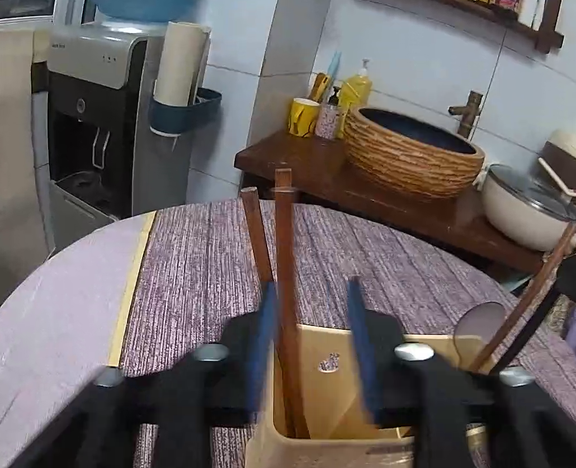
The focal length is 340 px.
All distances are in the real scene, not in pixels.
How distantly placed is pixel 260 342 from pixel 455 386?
0.053m

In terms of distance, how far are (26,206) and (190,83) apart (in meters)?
0.587

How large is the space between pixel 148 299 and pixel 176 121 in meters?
0.419

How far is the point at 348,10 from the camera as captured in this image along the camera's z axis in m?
0.924

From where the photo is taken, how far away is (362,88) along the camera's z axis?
3.209 ft

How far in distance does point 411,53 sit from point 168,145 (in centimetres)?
78.1

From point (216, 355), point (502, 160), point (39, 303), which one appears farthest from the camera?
point (502, 160)

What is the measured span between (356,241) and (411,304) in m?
0.151

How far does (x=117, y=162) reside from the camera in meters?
0.668

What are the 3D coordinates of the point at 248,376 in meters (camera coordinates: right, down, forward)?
(-0.010, 0.036, 0.080)

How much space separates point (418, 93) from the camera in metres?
0.971

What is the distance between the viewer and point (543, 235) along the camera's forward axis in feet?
1.980

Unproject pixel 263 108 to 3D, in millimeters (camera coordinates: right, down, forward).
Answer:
(-67, -319, 839)

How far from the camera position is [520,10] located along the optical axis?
0.657 metres

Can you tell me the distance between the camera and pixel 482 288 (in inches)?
20.01

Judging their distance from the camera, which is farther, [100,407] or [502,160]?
[502,160]

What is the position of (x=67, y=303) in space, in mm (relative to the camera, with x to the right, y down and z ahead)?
(-241, 81, 314)

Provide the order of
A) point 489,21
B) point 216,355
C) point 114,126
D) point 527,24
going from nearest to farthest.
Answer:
point 216,355, point 114,126, point 527,24, point 489,21

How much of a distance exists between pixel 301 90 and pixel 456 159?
569mm

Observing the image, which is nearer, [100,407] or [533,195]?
[100,407]

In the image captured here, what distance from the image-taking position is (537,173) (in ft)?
2.958

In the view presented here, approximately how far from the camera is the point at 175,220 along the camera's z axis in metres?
0.492

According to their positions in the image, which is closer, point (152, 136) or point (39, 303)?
point (39, 303)
